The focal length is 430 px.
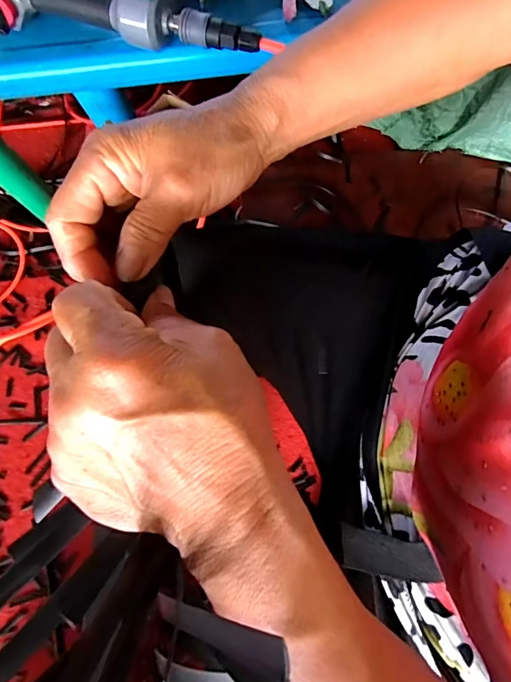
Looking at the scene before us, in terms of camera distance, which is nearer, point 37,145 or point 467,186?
point 467,186

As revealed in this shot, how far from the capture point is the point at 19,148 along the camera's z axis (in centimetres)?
98.3

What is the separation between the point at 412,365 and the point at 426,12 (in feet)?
0.78

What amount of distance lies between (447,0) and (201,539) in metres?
0.26

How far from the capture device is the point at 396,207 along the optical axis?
848 mm

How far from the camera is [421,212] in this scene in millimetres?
850

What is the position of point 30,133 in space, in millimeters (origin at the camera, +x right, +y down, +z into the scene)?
(-528, -503, 976)

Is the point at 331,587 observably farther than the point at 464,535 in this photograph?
No

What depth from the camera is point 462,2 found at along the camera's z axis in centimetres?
18.0

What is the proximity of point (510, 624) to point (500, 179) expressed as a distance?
36.62 inches

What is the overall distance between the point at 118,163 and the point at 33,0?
1.092 ft

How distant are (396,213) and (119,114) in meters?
0.57

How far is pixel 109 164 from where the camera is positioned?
18.0 centimetres

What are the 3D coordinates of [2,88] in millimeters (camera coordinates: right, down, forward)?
(-254, -258, 410)

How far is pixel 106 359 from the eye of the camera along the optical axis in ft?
0.48

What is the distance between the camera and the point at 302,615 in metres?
0.16

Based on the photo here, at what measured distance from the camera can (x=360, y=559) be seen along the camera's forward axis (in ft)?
1.10

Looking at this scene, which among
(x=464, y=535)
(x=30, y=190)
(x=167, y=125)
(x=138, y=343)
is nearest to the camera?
(x=138, y=343)

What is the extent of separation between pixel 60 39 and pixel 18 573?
45.6 cm

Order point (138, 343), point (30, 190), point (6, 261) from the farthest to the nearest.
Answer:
point (6, 261)
point (30, 190)
point (138, 343)

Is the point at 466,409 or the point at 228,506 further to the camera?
the point at 466,409

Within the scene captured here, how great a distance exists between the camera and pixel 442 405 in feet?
0.84

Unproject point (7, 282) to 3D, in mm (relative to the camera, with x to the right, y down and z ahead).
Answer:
(-504, -134, 899)
